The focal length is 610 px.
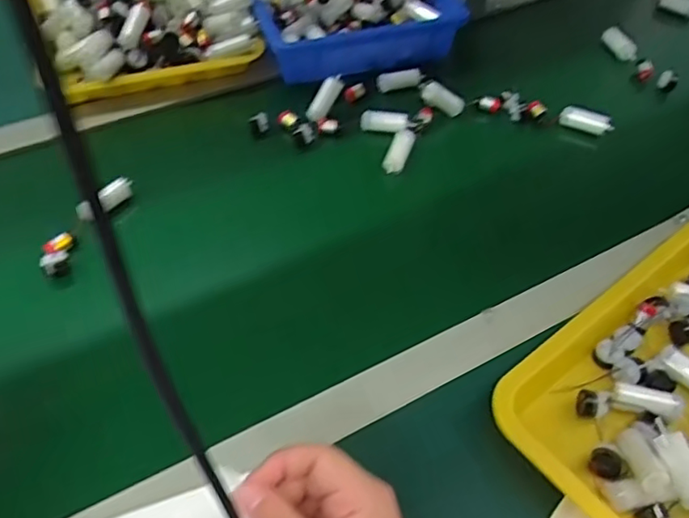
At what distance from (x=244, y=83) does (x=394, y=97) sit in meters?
0.18

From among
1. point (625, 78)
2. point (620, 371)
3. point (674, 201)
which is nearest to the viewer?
point (620, 371)

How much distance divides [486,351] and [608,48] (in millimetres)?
552

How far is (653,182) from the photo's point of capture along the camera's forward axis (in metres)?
0.65

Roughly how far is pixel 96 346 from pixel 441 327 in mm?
308

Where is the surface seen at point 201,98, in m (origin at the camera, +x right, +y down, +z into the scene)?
(-0.172, -0.193, 0.729)

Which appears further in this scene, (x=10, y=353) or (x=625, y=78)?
(x=625, y=78)

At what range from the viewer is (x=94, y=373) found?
0.54m

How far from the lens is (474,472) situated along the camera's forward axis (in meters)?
0.46

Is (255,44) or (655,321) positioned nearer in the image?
(655,321)

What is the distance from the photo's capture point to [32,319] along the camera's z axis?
1.765ft

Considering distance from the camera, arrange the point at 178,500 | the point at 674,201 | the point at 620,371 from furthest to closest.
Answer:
the point at 674,201, the point at 620,371, the point at 178,500

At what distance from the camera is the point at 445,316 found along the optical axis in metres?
0.55

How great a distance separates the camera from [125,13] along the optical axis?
0.71m

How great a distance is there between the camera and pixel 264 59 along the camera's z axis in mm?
748

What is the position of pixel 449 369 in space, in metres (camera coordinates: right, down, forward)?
(0.088, 0.092, 0.507)

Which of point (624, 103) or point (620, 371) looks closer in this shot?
point (620, 371)

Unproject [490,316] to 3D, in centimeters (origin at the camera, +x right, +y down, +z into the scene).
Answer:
(12.8, 5.1, 53.2)

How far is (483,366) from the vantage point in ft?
1.67

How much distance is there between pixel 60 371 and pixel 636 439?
46.9 centimetres

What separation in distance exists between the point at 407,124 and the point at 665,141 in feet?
0.93

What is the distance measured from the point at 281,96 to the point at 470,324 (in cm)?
37.1

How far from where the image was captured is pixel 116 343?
549mm
